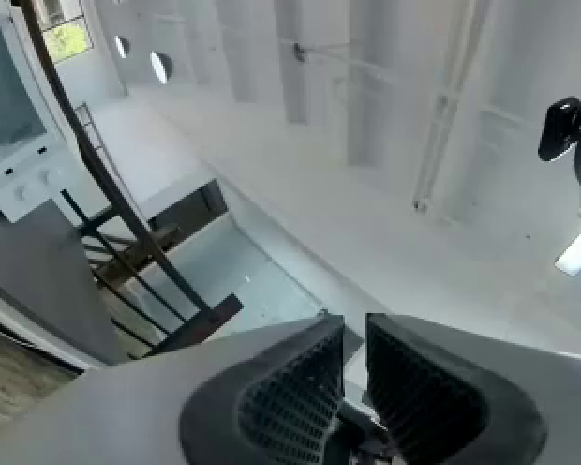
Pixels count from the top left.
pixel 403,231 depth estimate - 10 feet.
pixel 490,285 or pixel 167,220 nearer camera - Pixel 490,285.
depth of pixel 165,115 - 17 feet.
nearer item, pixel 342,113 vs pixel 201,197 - Pixel 342,113.
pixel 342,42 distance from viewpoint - 9 feet.
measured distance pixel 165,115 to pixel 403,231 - 16 feet.
